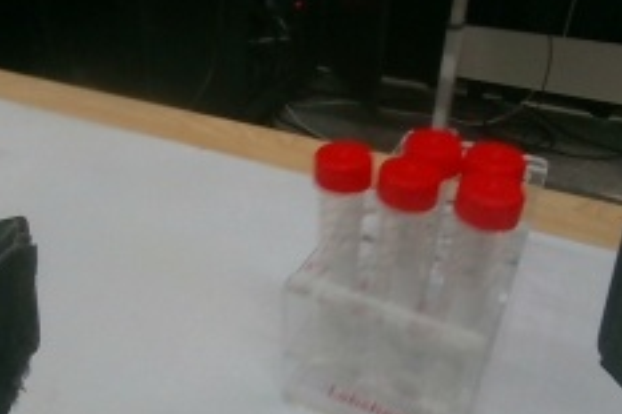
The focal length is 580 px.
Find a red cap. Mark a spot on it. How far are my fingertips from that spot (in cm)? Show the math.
Where the fingertips would meet: pixel (303, 241), depth ≈ 11.2 cm
Red cap: pixel (343, 158), depth ≈ 19.9 cm
Ahead = object depth - fingertip depth = 19.9 - 11.2 = 8.7 cm
Right of the fingertips ≈ 2.0 cm
Down from the fingertips ≈ -2.3 cm
Straight-line distance = √(ahead² + right² + down²) = √(8.7² + 2.0² + (-2.3)²) = 9.2 cm
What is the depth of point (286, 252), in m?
0.362
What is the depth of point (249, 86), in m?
1.788
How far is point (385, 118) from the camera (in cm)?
200.3
